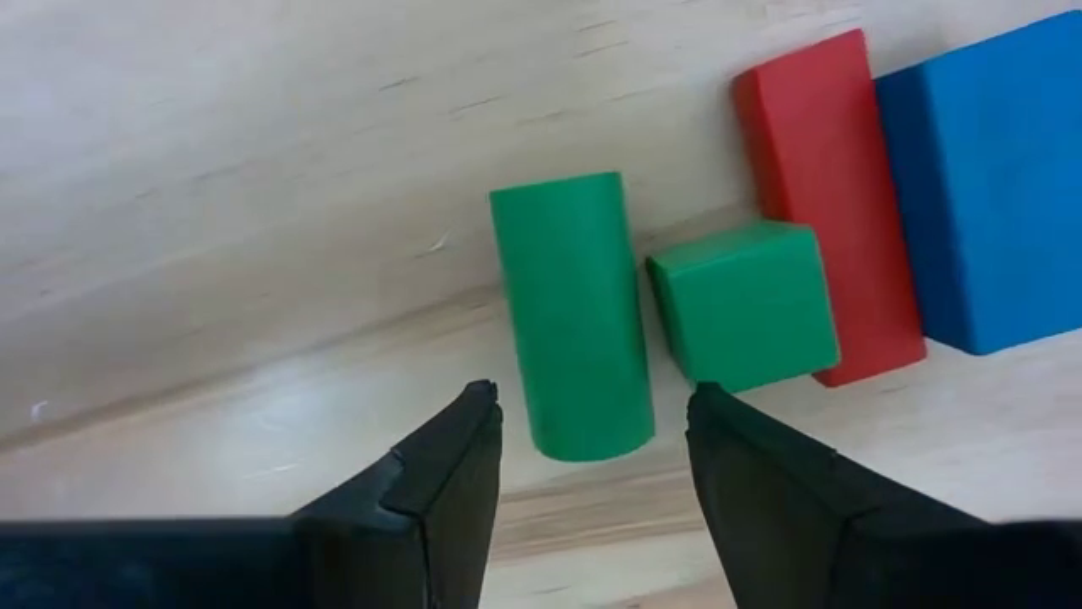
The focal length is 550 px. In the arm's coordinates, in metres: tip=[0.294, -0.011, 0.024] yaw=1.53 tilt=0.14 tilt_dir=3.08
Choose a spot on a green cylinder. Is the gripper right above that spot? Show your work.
Green cylinder: at (572, 315)
Spot straight below the gripper: (593, 394)
Gap right in the picture ≈ -0.005 m
Gap up in the picture ≈ 0.018 m
Picture right, in the arm's axes = (cos(yaw), sin(yaw)) = (cos(1.53), sin(1.53)) = (0.041, 0.999)
Picture up, in the arm's axes = (-sin(yaw), cos(yaw)) = (-0.999, 0.041)
Move = gap right × picture right + gap up × picture up = -0.005 × (0.041, 0.999) + 0.018 × (-0.999, 0.041) = (-0.018, -0.004) m
New position = tip + move = (0.294, -0.011) + (-0.018, -0.004) = (0.276, -0.015) m
Distance to move = √((-0.018)² + (-0.004)²) = 0.018 m
Lined up (within 0.02 m)? 0.018 < 0.02, so yes
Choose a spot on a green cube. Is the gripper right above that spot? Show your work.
Green cube: at (743, 305)
Spot straight below the gripper: (593, 394)
Gap right in the picture ≈ 0.030 m
Gap up in the picture ≈ 0.019 m
Picture right, in the arm's axes = (cos(yaw), sin(yaw)) = (cos(1.53), sin(1.53)) = (0.041, 0.999)
Picture up, in the arm's axes = (-sin(yaw), cos(yaw)) = (-0.999, 0.041)
Move = gap right × picture right + gap up × picture up = 0.030 × (0.041, 0.999) + 0.019 × (-0.999, 0.041) = (-0.018, 0.031) m
New position = tip + move = (0.294, -0.011) + (-0.018, 0.031) = (0.276, 0.020) m
Distance to move = √((-0.018)² + 0.031²) = 0.036 m
Lined up (within 0.02 m)? 0.036 ≥ 0.02, so no
